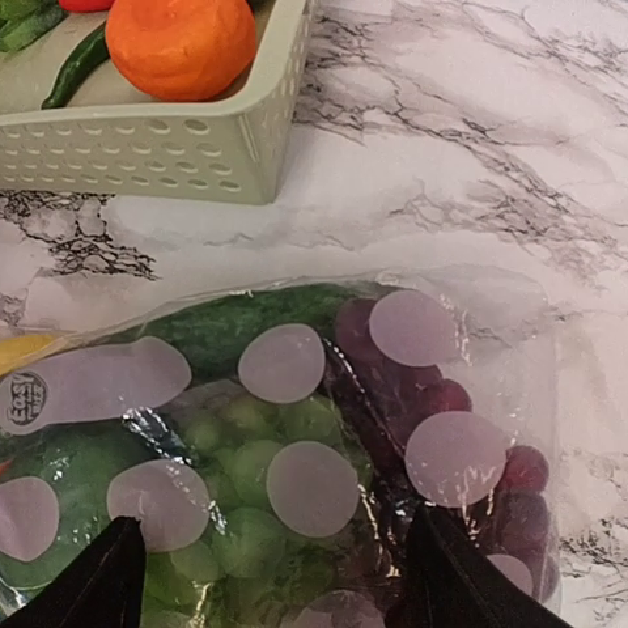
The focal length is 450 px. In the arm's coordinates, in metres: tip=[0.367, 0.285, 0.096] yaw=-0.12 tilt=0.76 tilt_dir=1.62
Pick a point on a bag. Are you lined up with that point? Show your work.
Bag: at (300, 454)
Where the gripper would land if it went straight down: (276, 536)
Offset right in the picture: about 0.005 m
Offset up in the picture: about 0.019 m
Picture right, in the arm's axes = (cos(yaw), sin(yaw)) = (cos(-0.12), sin(-0.12)) = (0.993, -0.120)
Picture up, in the arm's axes = (-sin(yaw), cos(yaw)) = (0.120, 0.993)
Move = offset right * picture right + offset up * picture up = 0.005 * (0.993, -0.120) + 0.019 * (0.120, 0.993) = (0.007, 0.018) m
Goal = tip + move = (0.367, 0.285) + (0.007, 0.018) = (0.374, 0.303) m
Length of the move = sqrt(0.007^2 + 0.018^2) = 0.019 m
Lined up (within 0.02 m)? 0.019 < 0.02, so yes
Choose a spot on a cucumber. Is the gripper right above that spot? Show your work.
Cucumber: at (211, 332)
Where the gripper would land if it went straight down: (276, 536)
Offset right in the picture: about -0.024 m
Offset up in the picture: about 0.055 m
Picture right, in the arm's axes = (cos(yaw), sin(yaw)) = (cos(-0.12), sin(-0.12)) = (0.993, -0.120)
Picture up, in the arm's axes = (-sin(yaw), cos(yaw)) = (0.120, 0.993)
Move = offset right * picture right + offset up * picture up = -0.024 * (0.993, -0.120) + 0.055 * (0.120, 0.993) = (-0.017, 0.057) m
Goal = tip + move = (0.367, 0.285) + (-0.017, 0.057) = (0.350, 0.342) m
Length of the move = sqrt((-0.017)^2 + 0.057^2) = 0.059 m
Lined up (within 0.02 m)? 0.059 >= 0.02, so no
